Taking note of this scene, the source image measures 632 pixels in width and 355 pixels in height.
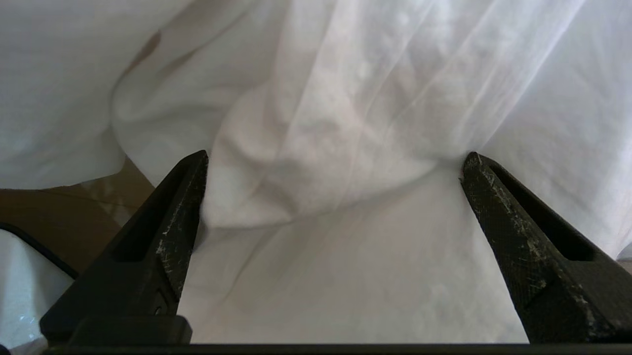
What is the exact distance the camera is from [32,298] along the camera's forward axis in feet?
0.864

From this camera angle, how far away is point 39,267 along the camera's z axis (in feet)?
0.897

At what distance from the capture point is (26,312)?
10.22 inches

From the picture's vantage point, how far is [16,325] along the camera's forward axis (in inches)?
10.08

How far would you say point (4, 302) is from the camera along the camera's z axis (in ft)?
0.836

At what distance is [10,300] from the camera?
257 millimetres
